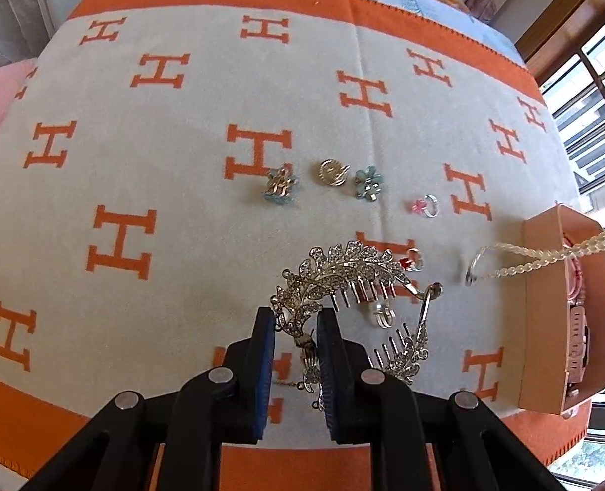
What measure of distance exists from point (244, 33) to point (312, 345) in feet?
0.868

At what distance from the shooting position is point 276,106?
212 millimetres

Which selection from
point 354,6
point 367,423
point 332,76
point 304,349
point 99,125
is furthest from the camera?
point 354,6

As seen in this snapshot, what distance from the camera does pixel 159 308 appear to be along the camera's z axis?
0.162 meters

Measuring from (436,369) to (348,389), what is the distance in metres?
0.143

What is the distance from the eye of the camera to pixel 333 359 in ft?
0.288

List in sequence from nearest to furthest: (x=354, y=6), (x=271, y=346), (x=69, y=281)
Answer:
(x=271, y=346) < (x=69, y=281) < (x=354, y=6)

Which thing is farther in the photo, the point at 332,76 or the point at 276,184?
the point at 332,76

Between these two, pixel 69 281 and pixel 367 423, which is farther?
pixel 69 281

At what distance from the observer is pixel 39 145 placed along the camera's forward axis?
0.167 meters

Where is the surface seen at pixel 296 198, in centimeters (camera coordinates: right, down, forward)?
(-0.4, -3.0, 19.6)

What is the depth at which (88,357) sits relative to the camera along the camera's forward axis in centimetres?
14.5

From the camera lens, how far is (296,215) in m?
0.193

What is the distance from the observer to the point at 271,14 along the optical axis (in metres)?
0.243

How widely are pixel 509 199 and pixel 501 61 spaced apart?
0.252m

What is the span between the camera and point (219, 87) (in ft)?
0.682

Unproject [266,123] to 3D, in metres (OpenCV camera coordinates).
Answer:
(-0.026, -0.088, 0.206)

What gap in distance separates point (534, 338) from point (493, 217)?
11.2 cm

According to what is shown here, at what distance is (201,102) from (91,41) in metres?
0.166

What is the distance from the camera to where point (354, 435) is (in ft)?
0.220

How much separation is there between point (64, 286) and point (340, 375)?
0.177m

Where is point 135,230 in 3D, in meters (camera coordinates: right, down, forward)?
(-0.103, -0.009, 0.170)

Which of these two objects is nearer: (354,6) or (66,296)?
(66,296)
